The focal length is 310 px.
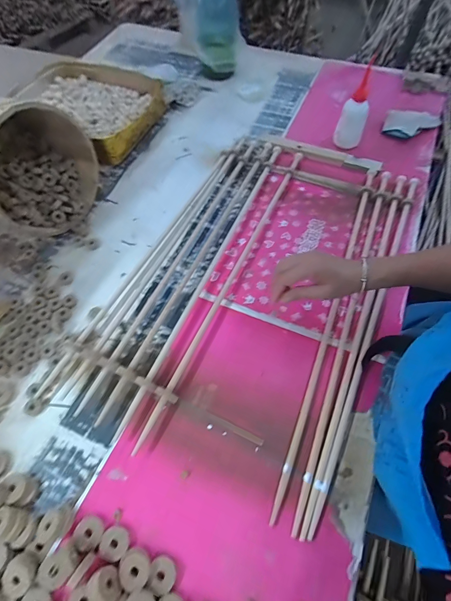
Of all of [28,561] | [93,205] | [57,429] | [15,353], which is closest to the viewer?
[28,561]

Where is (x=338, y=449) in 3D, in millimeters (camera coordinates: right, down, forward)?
(159, 210, 429)

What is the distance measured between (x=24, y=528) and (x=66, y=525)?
0.055 m

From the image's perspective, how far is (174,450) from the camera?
43.7 centimetres

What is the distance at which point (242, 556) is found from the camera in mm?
378

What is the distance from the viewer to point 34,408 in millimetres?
467

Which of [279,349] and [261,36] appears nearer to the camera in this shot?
[279,349]

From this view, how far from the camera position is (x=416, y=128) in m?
0.730

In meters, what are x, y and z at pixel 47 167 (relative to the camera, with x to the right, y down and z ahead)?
(-0.360, -0.270, 0.618)

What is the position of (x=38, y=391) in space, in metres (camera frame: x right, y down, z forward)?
(-0.294, 0.142, 0.478)

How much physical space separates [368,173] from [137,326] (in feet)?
1.958

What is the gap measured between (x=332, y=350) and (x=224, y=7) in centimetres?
90.6

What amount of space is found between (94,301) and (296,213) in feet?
1.461

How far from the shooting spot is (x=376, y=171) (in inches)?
26.59

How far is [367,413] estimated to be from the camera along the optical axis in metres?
0.452

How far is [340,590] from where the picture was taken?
356mm

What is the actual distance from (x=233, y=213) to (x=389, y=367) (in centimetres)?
42.4

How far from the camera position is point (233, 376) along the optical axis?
49.2cm

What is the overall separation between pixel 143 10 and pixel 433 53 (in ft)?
4.102

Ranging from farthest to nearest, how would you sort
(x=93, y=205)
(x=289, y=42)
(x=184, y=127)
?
1. (x=289, y=42)
2. (x=184, y=127)
3. (x=93, y=205)

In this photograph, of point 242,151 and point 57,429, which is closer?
point 57,429

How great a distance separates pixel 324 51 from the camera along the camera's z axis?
172.6 centimetres

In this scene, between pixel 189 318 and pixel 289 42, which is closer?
pixel 189 318
